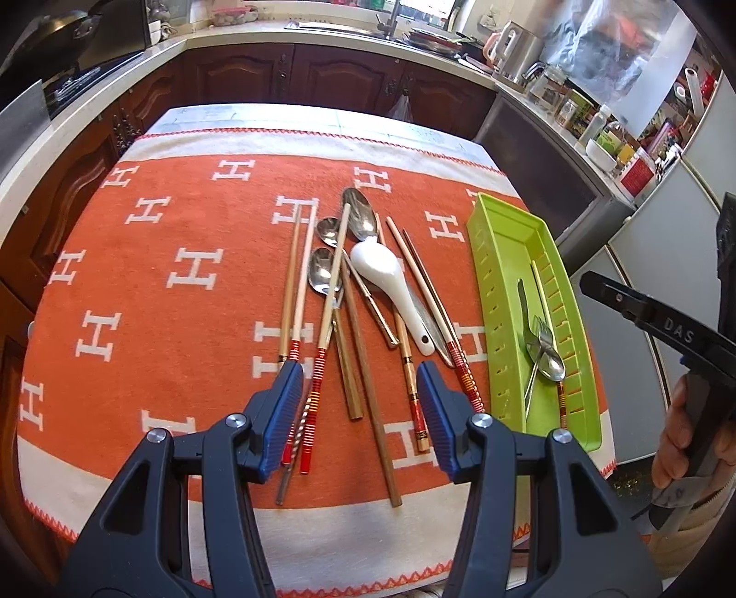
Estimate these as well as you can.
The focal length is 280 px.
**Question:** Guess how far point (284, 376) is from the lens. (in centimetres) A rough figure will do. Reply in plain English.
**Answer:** Relative to the camera, point (284, 376) sits at a depth of 11 centimetres.

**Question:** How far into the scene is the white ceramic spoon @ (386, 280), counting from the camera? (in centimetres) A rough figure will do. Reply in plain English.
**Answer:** Relative to the camera, the white ceramic spoon @ (386, 280) sits at a depth of 24 centimetres.

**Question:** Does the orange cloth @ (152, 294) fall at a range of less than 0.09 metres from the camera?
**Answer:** No.

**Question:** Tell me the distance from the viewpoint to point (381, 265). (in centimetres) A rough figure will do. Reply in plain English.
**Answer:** From where the picture was taken, point (381, 265) is about 25 centimetres away.

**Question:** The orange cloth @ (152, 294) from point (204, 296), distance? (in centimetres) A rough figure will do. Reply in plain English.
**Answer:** The distance from the orange cloth @ (152, 294) to point (204, 296) is 5 centimetres.

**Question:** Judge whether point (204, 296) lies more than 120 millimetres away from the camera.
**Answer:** Yes.

